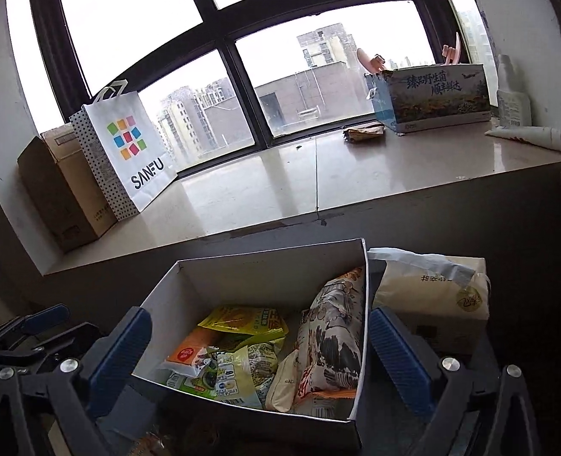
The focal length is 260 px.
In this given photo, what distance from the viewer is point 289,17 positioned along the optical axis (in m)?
0.64

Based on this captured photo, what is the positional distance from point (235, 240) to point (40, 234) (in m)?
0.79

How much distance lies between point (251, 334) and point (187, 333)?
5.31 inches

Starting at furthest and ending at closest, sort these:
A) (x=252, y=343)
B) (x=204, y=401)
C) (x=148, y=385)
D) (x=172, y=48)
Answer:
(x=172, y=48) > (x=252, y=343) > (x=148, y=385) > (x=204, y=401)

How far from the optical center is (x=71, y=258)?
0.63 metres

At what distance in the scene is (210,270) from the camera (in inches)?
15.11

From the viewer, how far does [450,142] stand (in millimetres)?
441

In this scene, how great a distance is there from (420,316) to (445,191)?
0.624 feet

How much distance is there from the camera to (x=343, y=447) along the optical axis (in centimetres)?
17.9

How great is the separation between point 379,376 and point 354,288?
112 millimetres

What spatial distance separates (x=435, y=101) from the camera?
1.659ft

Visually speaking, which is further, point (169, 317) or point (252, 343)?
point (169, 317)

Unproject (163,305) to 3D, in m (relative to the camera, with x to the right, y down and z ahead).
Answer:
(-0.173, 0.115, 0.350)

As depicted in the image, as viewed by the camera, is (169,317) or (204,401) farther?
(169,317)

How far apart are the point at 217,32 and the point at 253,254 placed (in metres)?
0.79

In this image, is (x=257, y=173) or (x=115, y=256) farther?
(x=257, y=173)

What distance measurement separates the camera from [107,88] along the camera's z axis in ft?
2.11

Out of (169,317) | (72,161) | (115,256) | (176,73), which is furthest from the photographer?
(176,73)

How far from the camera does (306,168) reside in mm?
548

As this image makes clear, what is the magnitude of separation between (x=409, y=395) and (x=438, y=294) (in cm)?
20.4

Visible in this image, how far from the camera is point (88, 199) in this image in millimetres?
649

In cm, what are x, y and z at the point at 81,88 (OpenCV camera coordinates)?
(-88.0, -64.8, 80.5)

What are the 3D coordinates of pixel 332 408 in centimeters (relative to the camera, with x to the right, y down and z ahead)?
(5.1, 16.0, 19.1)
